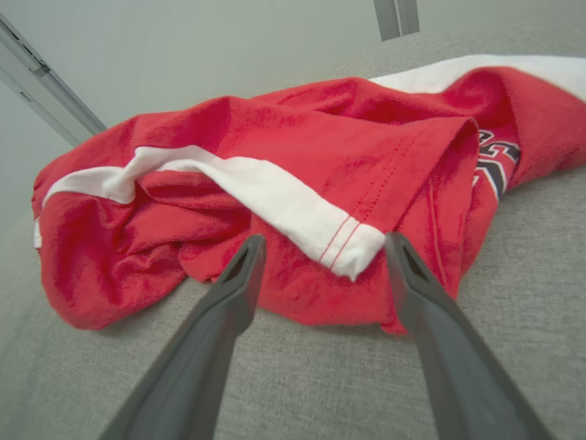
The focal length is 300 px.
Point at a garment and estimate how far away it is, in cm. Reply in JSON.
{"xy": [324, 164], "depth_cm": 13.2}
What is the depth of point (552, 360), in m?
0.098
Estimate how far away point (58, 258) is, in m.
0.162
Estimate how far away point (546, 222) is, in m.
0.125
